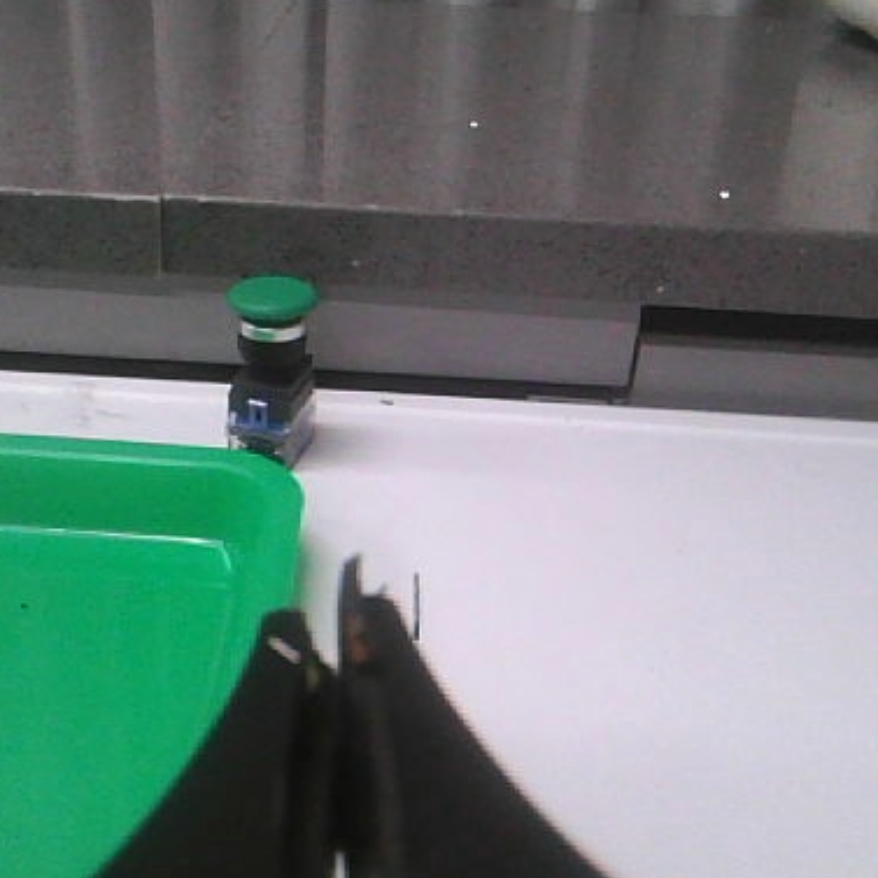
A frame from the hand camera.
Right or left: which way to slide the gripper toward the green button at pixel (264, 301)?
left
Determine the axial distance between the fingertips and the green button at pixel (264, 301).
13.8 inches
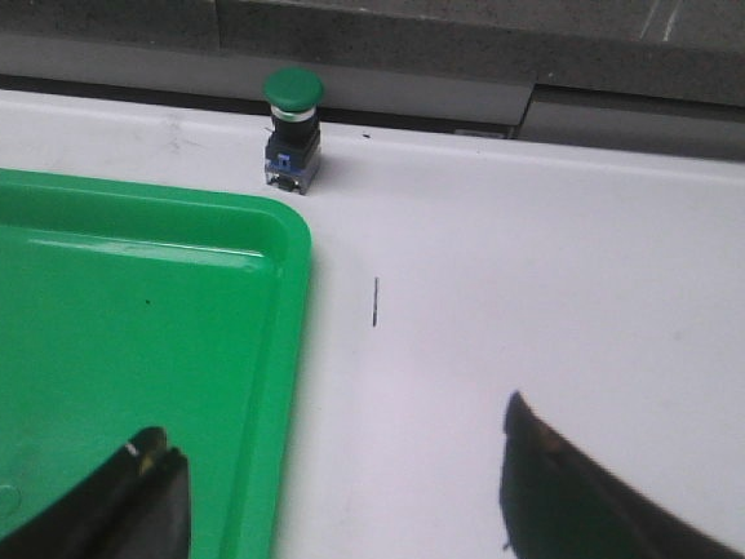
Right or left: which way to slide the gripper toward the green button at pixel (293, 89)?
left
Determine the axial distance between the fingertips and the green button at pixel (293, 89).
12.5 inches
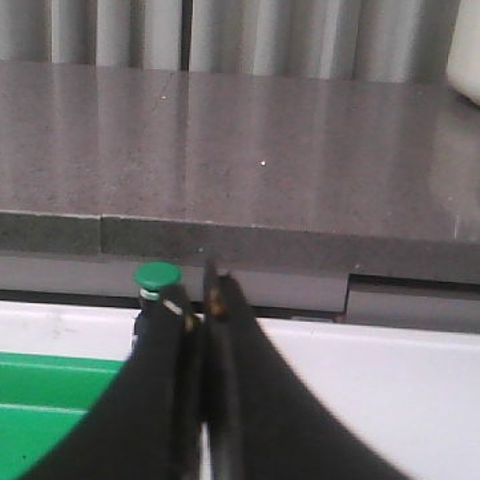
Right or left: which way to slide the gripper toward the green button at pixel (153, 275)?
left
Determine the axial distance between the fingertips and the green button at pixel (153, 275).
14.2 inches
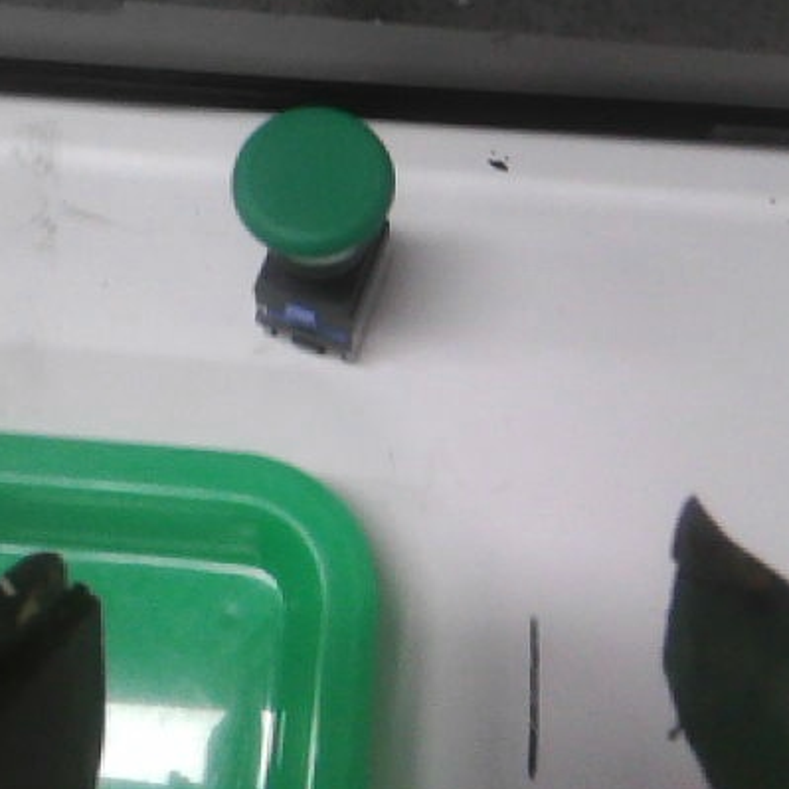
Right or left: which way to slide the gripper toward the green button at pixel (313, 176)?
left
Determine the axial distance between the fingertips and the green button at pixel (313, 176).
5.2 inches
